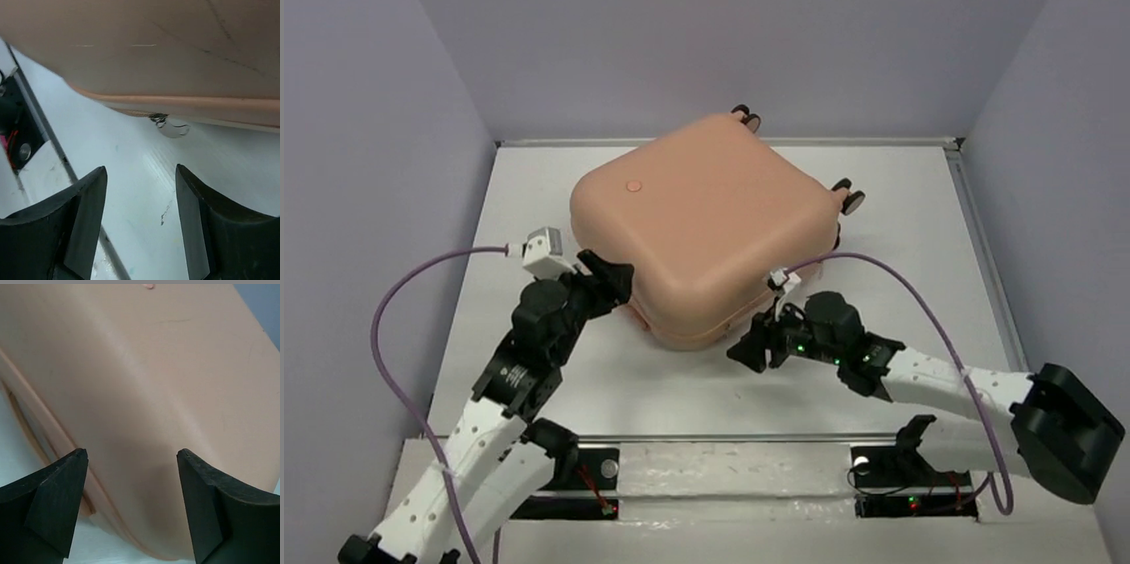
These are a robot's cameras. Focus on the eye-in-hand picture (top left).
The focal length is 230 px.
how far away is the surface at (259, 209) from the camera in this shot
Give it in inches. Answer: about 8 in
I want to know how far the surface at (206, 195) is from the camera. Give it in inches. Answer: about 4 in
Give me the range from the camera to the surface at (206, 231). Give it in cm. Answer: about 7 cm
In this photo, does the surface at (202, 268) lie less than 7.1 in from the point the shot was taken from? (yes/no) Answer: yes
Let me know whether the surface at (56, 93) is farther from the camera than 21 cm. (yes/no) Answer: yes
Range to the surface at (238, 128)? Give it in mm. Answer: about 228 mm
